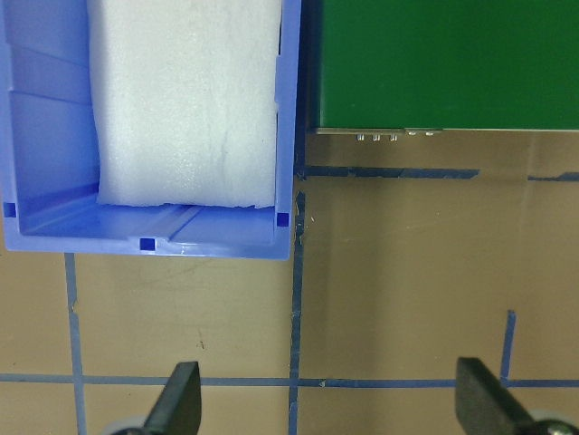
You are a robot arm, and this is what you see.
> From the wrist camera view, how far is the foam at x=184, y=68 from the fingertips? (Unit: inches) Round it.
Around 12 inches
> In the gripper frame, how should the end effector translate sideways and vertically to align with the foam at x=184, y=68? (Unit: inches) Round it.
Left by 4 inches / up by 7 inches
